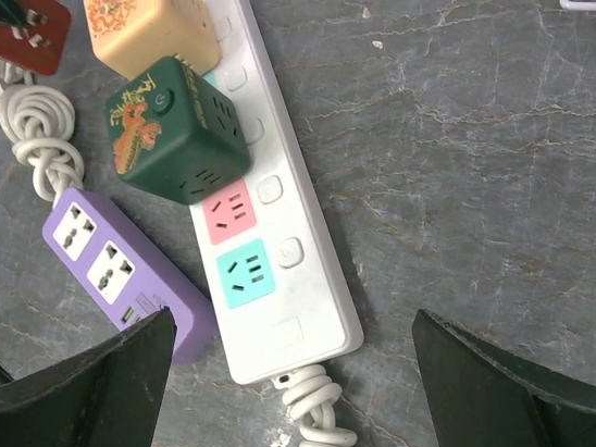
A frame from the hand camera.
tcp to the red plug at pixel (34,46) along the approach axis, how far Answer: Around 28.1 centimeters forward.
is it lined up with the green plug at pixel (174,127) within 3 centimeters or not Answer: nope
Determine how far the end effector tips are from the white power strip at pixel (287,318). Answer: The fingertips are 8.9 centimeters from the white power strip at pixel (287,318).
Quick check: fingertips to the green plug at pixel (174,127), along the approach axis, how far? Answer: 10.9 centimeters.
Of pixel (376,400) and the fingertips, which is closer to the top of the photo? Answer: The fingertips are closer to the top edge than pixel (376,400).
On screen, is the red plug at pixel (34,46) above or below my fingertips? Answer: In the image, the red plug at pixel (34,46) is above the fingertips.
